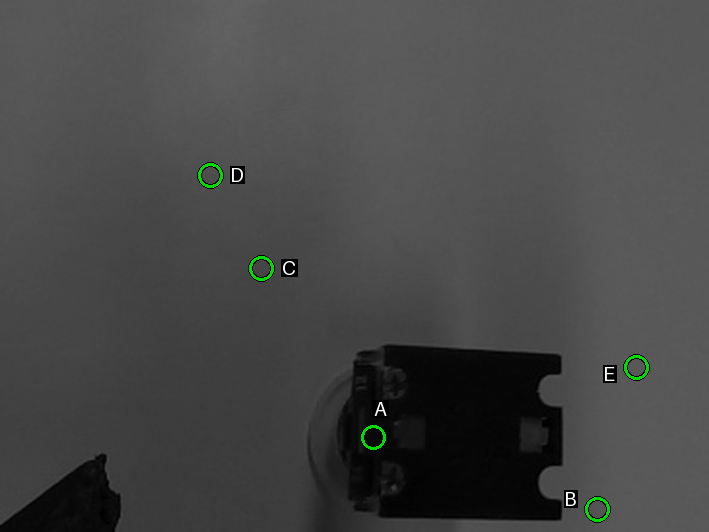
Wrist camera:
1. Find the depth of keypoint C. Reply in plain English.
The range from the camera to keypoint C is 20.8cm.
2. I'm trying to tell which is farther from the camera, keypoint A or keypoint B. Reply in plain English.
As for keypoint A and keypoint B, the farther away is keypoint B.
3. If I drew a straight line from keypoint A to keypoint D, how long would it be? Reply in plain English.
In the real scene, keypoint A and keypoint D are separated by 10.7cm, point to point.
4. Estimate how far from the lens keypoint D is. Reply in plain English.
From the viewpoint of this photo, keypoint D is 21.3cm away.
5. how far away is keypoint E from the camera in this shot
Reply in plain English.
The camera's distance to keypoint E comes out to 22.4cm.
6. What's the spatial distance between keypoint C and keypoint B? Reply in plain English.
As the crow flies, keypoint C to keypoint B is 11.4cm.
